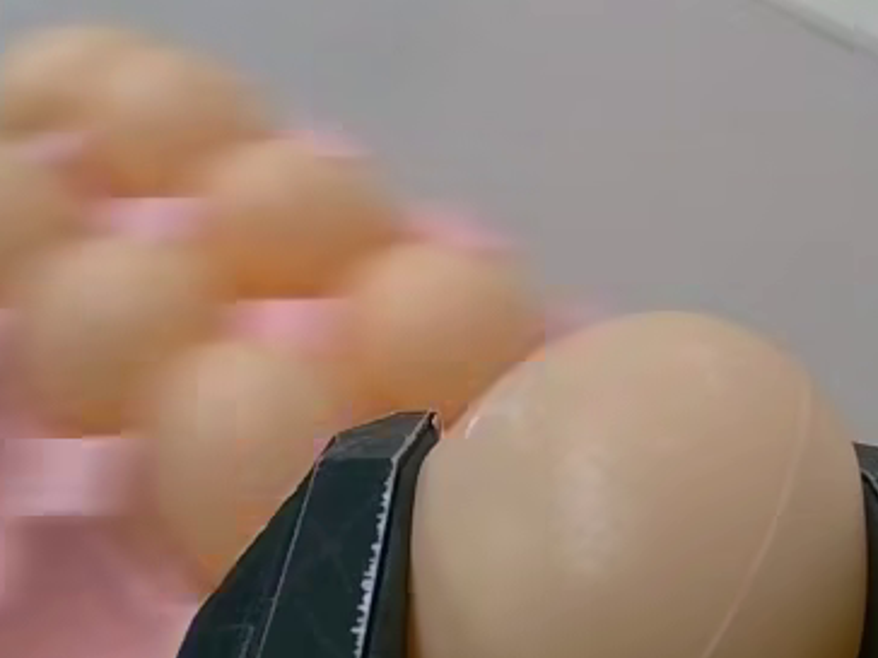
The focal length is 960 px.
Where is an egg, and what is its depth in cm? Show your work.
Pixel: (630, 572)
Edges: (411, 579), (861, 612)
Apparent size = sqrt((861 - 411)**2 + (612 - 579)**2) = 451 px
True size ~ 3.4 cm
Distance = focal length * true size / apparent size = 960 * 3.4 / 451 = 7.2 cm
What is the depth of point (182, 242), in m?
0.18
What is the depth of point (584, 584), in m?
0.07
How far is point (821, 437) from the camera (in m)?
0.07
